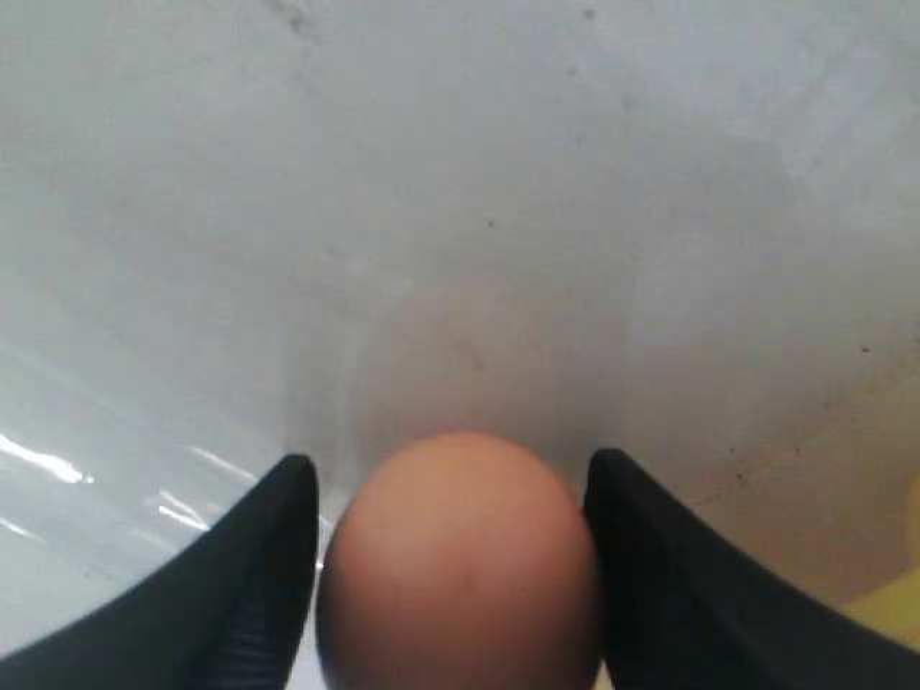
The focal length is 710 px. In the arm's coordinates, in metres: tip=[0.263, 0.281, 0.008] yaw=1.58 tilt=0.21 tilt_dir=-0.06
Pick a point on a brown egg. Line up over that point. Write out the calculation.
Brown egg: at (456, 568)
Going straight down, the gripper lands at: (455, 496)
Error right in the image: about 0.000 m
Error up in the image: about 0.013 m, after correcting for the viewing angle (in raw pixels, the point is below the landing spot)
Image right, in the arm's axes = (cos(yaw), sin(yaw)) = (cos(1.58), sin(1.58)) = (-0.009, 1.000)
Image up, in the arm's axes = (-sin(yaw), cos(yaw)) = (-1.000, -0.009)
Move = error right * image right + error up * image up = 0.000 * (-0.009, 1.000) + 0.013 * (-1.000, -0.009) = (-0.013, 0.000) m
New position = tip + move = (0.263, 0.281) + (-0.013, 0.000) = (0.250, 0.281) m
Distance to move = sqrt((-0.013)^2 + 0.000^2) = 0.013 m
Already lined up (within 0.02 m)? 0.013 < 0.02, so yes
